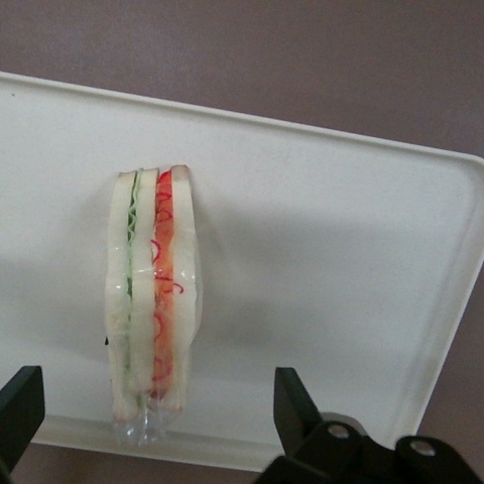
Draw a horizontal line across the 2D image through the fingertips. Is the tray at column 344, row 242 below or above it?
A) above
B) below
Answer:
A
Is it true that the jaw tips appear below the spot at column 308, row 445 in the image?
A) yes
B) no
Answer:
B
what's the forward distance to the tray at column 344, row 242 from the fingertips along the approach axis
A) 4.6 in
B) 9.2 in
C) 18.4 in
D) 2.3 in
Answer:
A
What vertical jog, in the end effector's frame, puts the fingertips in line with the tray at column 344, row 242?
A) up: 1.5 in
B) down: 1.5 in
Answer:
A
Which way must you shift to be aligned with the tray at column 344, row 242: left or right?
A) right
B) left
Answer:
A
